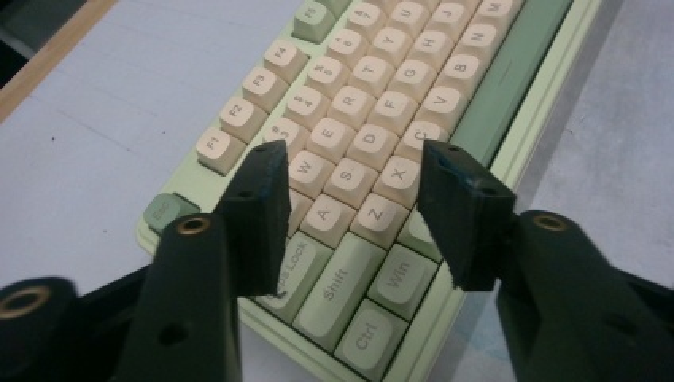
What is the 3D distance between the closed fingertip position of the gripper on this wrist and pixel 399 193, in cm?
3.2

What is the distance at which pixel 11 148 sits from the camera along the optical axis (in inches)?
10.64

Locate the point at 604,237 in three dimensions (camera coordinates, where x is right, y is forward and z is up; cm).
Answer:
(10.4, 13.4, -1.8)

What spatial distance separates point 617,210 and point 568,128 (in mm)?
42

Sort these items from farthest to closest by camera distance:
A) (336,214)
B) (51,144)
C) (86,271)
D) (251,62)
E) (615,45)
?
(51,144)
(251,62)
(86,271)
(615,45)
(336,214)

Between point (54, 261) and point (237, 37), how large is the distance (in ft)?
0.62

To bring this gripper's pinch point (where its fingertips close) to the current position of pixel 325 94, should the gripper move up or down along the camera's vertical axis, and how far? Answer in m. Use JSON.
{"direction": "up", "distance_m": 0.041}

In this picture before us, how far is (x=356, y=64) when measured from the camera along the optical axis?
16.8 centimetres

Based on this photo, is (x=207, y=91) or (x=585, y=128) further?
(x=207, y=91)

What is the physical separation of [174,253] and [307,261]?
2.67 inches

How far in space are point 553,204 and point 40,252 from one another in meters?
0.29

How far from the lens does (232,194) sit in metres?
0.08

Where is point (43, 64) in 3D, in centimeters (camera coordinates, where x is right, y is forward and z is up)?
(-28.5, 33.3, 12.3)

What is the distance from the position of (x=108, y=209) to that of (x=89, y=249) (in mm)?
26

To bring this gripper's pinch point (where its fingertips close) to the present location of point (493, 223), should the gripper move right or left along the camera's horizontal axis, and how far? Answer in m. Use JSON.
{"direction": "right", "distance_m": 0.030}

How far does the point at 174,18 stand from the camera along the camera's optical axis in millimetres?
286

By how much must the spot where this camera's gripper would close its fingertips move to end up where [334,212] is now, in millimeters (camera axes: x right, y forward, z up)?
(-6, 29, -13)

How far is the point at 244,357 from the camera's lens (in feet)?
0.50

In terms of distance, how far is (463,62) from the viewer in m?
0.15

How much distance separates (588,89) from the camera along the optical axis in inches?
6.31

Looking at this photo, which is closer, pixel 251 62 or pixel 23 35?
pixel 251 62

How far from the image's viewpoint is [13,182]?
25.2 cm

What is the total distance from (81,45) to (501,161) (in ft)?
1.19

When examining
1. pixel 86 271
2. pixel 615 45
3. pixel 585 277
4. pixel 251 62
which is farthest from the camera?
pixel 251 62

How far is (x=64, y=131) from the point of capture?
0.858 feet

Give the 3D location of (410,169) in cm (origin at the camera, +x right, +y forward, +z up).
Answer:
(2.9, 13.6, 0.9)

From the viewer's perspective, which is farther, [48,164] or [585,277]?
[48,164]
